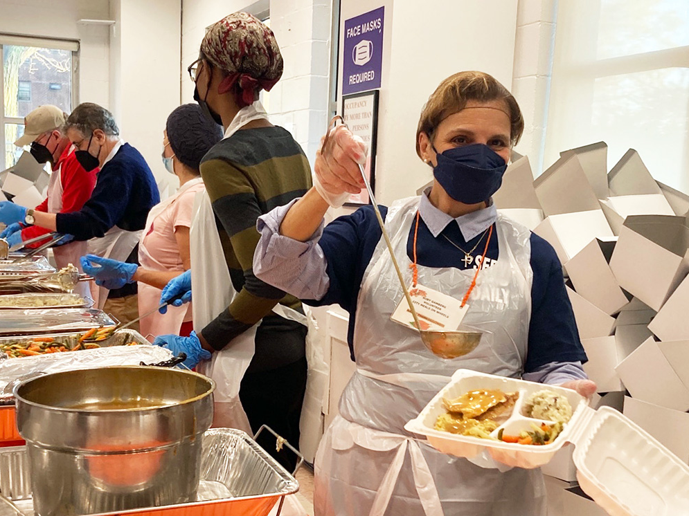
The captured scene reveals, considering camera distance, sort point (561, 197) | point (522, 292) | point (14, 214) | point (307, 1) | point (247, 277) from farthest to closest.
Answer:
point (14, 214) > point (307, 1) > point (561, 197) > point (247, 277) > point (522, 292)

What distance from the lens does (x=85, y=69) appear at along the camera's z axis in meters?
6.63

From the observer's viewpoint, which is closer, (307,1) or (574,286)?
(574,286)

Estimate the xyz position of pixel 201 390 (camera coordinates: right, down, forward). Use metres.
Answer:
(-0.20, 0.19, 0.97)

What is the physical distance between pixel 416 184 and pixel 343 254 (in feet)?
3.91

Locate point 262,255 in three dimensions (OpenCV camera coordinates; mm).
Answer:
(-157, -5, 1313)

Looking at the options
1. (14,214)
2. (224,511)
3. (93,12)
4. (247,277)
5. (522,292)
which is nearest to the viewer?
(224,511)

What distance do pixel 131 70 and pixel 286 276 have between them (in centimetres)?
516

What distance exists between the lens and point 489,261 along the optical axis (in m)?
1.41

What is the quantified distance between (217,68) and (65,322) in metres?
0.85

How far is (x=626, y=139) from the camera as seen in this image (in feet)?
7.40

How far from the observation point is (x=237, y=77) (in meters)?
1.82

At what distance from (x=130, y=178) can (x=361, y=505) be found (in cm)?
255

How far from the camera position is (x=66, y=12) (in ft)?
21.2

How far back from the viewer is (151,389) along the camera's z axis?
3.30 ft

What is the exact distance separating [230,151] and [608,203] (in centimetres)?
111

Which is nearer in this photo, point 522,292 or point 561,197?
point 522,292

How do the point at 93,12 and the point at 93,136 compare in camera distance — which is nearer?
the point at 93,136

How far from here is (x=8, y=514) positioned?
2.79 feet

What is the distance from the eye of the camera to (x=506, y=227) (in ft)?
4.84

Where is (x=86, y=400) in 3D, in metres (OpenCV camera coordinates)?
(-0.37, 0.20, 0.98)

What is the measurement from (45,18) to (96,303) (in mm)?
3764

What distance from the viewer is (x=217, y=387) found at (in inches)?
71.6
